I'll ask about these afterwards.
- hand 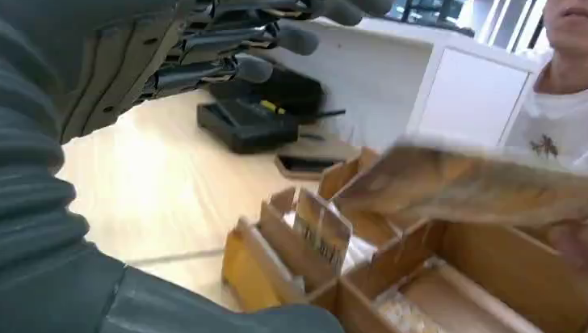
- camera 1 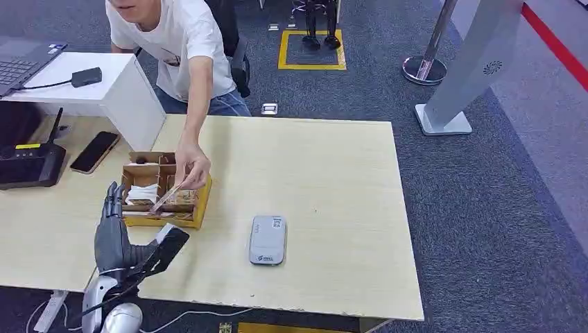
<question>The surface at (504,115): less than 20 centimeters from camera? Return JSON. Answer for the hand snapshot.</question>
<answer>{"value": false}</answer>
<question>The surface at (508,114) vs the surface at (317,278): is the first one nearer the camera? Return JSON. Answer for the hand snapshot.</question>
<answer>{"value": false}</answer>
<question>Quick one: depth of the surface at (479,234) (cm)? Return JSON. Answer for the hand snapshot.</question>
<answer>{"value_cm": 25.1}</answer>
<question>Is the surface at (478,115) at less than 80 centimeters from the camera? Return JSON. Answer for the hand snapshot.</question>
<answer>{"value": true}</answer>
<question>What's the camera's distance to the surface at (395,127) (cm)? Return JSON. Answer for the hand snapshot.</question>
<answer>{"value_cm": 64.8}</answer>
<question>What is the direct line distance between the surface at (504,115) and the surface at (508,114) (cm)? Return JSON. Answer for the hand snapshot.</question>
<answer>{"value_cm": 1.0}</answer>
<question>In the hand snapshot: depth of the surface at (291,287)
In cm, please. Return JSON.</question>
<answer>{"value_cm": 21.6}</answer>
